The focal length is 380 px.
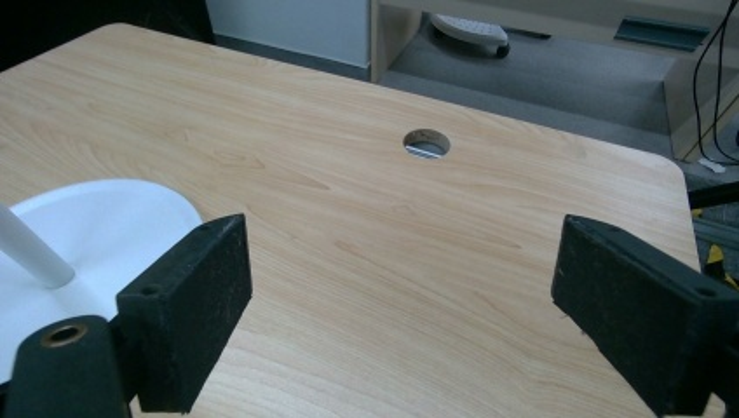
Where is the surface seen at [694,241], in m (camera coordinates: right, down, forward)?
(0.278, 0.028, 0.320)

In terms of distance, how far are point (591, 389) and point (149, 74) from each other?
58.1 centimetres

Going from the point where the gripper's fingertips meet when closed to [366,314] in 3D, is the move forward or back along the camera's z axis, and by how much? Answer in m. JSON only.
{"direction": "forward", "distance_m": 0.160}

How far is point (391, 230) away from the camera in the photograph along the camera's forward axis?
0.32m

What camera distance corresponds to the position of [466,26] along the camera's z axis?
1.68m

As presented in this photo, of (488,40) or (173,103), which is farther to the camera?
(488,40)

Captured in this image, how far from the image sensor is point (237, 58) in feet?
1.72

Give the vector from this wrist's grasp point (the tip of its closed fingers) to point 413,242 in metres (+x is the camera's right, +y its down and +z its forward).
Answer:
(0.029, 0.022, 0.203)

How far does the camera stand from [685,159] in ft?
4.05

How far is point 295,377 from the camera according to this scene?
0.24 m

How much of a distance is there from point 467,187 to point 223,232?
0.30 meters

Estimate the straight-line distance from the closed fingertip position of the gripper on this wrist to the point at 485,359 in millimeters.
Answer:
182

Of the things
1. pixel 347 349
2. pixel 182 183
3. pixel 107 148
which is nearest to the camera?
pixel 347 349

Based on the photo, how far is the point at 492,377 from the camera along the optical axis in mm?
244

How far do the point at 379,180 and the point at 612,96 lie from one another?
1585mm

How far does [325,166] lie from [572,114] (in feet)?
4.55

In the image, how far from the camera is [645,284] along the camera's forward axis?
2.68 inches

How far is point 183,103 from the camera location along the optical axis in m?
0.45

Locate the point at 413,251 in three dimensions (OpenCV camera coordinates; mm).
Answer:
(37, 35, 309)

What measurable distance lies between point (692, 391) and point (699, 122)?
1.51 meters

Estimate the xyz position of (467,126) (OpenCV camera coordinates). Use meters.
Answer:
(0.111, -0.092, 0.423)

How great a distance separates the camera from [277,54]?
1649 millimetres

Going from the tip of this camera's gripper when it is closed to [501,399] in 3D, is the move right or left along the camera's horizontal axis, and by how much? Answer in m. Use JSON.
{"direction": "right", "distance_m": 0.074}

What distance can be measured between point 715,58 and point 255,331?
4.671 ft

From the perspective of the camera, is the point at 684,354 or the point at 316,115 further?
the point at 316,115

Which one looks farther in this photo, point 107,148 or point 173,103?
point 173,103

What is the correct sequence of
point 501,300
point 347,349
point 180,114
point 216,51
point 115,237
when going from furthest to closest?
1. point 216,51
2. point 180,114
3. point 115,237
4. point 501,300
5. point 347,349
